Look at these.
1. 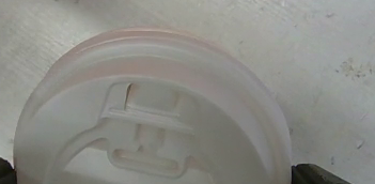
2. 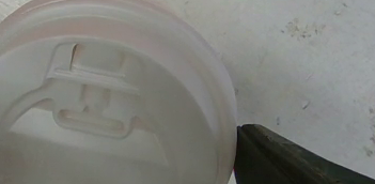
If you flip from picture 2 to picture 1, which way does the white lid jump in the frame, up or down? down
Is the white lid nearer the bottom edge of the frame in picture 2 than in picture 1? no
